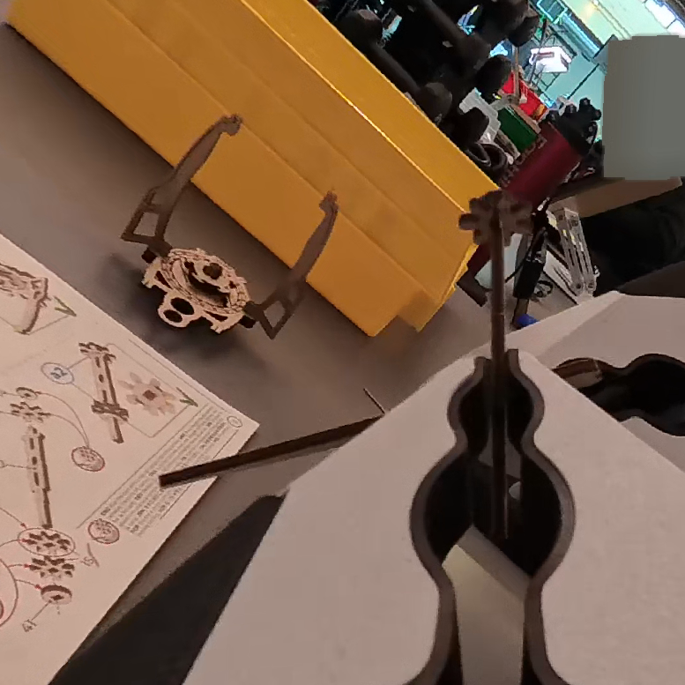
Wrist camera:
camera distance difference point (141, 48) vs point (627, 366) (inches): 11
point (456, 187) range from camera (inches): 24
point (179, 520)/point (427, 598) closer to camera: point (427, 598)
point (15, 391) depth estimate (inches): 10
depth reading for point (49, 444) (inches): 10
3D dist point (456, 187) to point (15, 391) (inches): 17
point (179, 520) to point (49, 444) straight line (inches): 2
